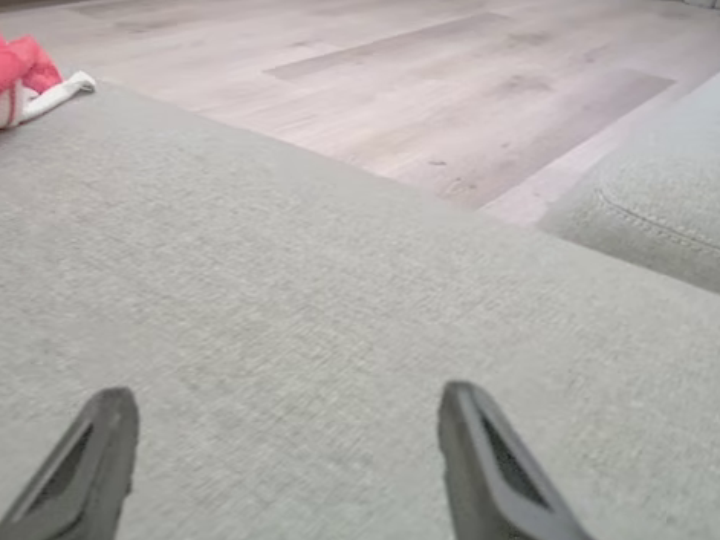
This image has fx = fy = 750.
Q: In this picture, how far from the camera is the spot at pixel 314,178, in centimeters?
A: That's 39 cm.
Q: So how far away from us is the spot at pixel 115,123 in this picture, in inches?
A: It's 16 in away.
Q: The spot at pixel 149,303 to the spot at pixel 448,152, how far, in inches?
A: Close to 52 in.
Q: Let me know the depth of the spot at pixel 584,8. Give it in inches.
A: 118 in or so.
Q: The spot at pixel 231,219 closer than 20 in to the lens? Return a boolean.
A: True
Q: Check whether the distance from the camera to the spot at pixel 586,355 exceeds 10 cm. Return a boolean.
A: True
